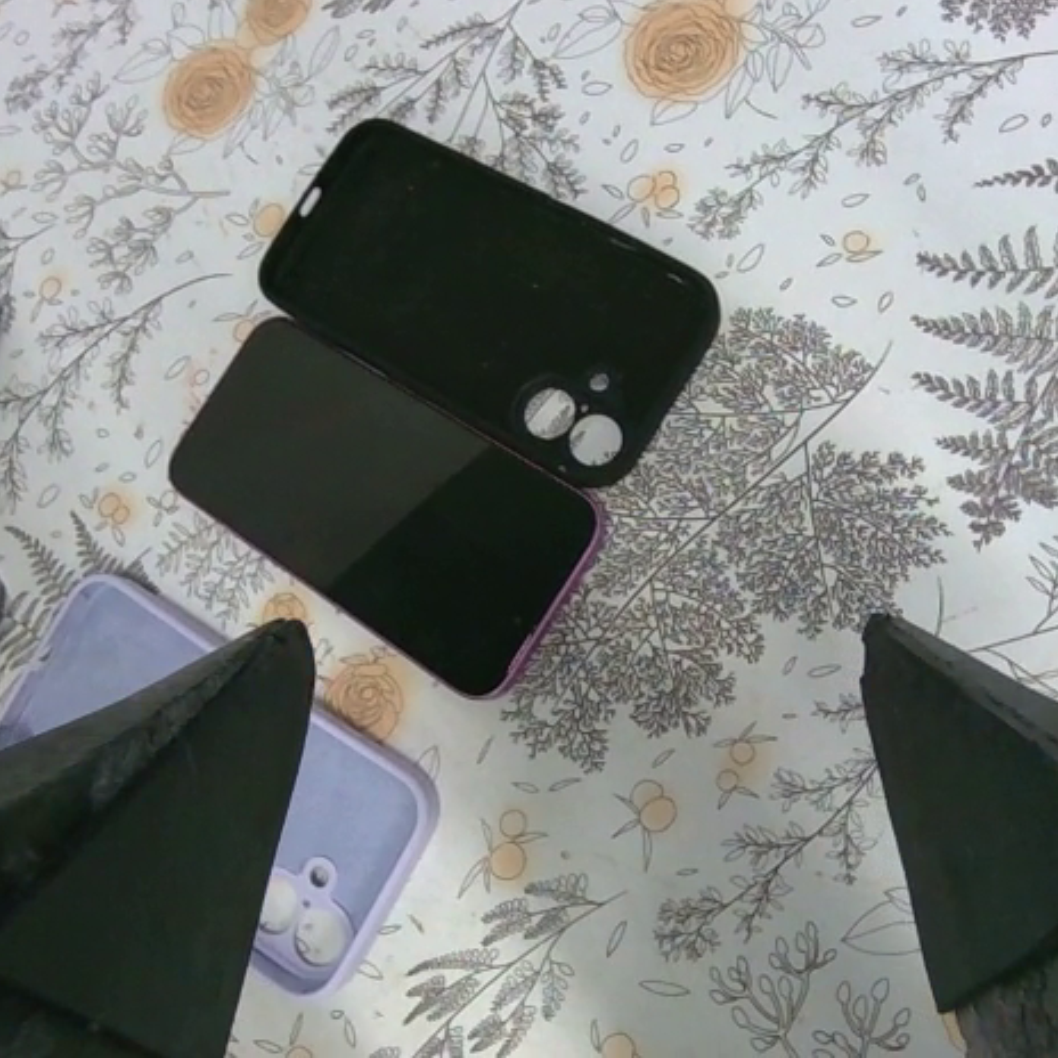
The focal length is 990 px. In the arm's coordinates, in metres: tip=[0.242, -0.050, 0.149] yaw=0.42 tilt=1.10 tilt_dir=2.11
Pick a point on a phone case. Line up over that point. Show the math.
Phone case: at (509, 368)
Spot straight below the gripper: (710, 685)
Offset right in the image ~ -0.059 m
Offset up in the image ~ 0.101 m
Image right, in the arm's axes = (cos(yaw), sin(yaw)) = (cos(0.42), sin(0.42)) = (0.913, 0.408)
Image up, in the arm's axes = (-sin(yaw), cos(yaw)) = (-0.408, 0.913)
Move = offset right * image right + offset up * image up = -0.059 * (0.913, 0.408) + 0.101 * (-0.408, 0.913) = (-0.095, 0.068) m
Target = tip + move = (0.242, -0.050) + (-0.095, 0.068) = (0.147, 0.018) m
Distance to move = sqrt((-0.095)**2 + 0.068**2) = 0.117 m
Lined up before the move (within 0.02 m)? 0.117 >= 0.02, so no
